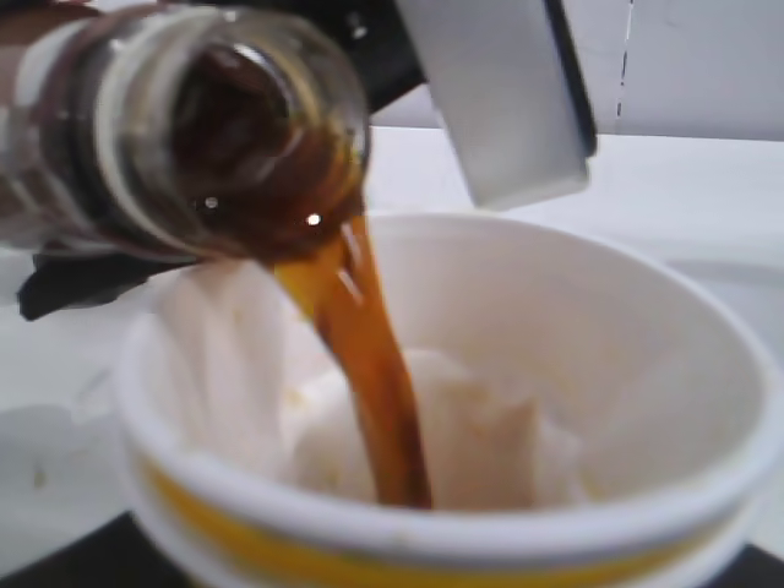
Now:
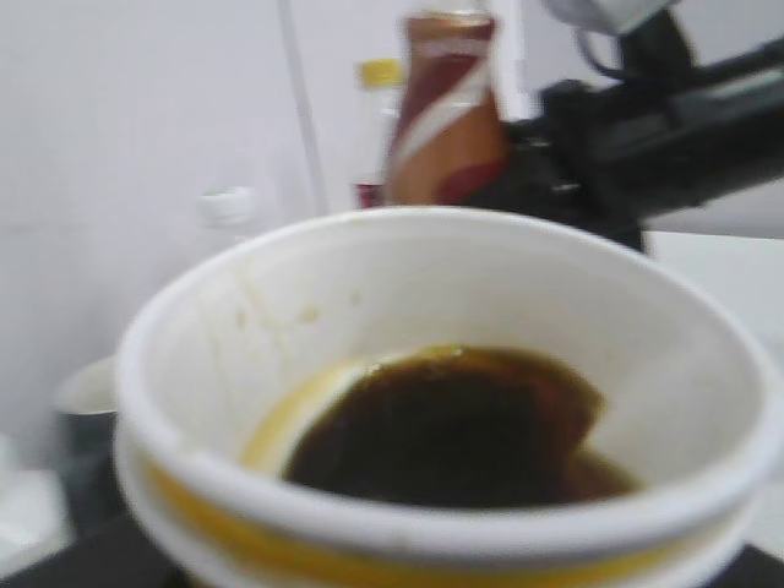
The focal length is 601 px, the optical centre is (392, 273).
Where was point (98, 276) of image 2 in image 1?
out of view
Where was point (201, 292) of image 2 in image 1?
moved
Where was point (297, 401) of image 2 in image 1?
moved
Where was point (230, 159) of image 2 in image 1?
out of view
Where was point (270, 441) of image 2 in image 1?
moved
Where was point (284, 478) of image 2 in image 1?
moved
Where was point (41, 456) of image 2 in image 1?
out of view
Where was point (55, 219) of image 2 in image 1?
out of view
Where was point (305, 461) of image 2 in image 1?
moved
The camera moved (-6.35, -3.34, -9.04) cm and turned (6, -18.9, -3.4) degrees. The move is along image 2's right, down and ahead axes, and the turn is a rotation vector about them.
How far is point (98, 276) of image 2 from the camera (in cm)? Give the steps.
Match in image 1: out of view, so can't triangulate
Depth by eye ≈ 42.2 cm
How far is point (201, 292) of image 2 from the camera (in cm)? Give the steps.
Match in image 1: it moved, so can't triangulate
Depth by eye ≈ 8.2 cm
